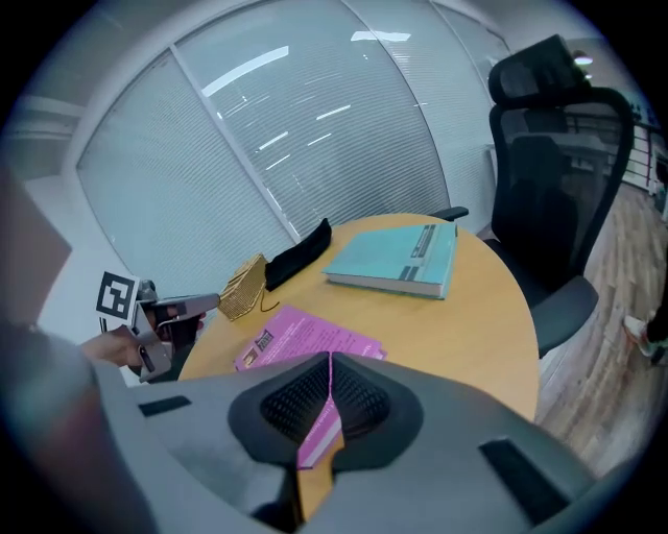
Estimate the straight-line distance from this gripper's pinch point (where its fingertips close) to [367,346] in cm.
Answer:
8.1

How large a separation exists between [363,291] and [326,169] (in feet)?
2.323

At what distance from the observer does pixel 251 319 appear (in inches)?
16.39

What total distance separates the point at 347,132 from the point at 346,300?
2.793ft

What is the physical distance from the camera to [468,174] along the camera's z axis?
925mm

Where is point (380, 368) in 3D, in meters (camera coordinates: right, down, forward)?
(0.025, 0.056, 0.078)

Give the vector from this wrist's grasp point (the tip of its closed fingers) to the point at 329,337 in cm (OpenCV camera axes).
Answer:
(-0.1, 4.0, 9.7)

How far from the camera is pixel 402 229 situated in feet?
1.077

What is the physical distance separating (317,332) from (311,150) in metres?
0.818

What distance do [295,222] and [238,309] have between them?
1.692ft

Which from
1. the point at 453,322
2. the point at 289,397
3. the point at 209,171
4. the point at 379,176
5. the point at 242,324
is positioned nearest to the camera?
the point at 289,397

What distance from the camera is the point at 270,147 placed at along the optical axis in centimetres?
61.4

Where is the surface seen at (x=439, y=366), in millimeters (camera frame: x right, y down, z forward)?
(111, 103, 133)

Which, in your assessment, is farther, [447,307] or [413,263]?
[413,263]

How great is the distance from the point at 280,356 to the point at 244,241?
2.314 feet

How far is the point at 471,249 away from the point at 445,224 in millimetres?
68

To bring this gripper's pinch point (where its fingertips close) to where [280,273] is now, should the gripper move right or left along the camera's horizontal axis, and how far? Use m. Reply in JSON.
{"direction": "left", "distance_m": 0.181}

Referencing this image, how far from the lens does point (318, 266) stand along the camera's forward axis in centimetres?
46.8

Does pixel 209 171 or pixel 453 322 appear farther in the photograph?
pixel 209 171

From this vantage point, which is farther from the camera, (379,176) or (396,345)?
(379,176)

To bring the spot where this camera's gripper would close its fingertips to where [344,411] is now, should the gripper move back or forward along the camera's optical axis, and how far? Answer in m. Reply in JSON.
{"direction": "back", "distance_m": 0.024}

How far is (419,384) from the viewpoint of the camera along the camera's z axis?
0.058 m

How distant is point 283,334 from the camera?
25.2 cm

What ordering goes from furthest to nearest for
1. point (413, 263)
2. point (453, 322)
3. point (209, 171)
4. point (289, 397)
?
point (209, 171)
point (413, 263)
point (453, 322)
point (289, 397)

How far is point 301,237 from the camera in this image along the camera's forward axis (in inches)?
32.68

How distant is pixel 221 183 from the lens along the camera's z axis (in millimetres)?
603

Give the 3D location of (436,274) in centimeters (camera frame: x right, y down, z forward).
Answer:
(13.5, 0.8, 18.9)
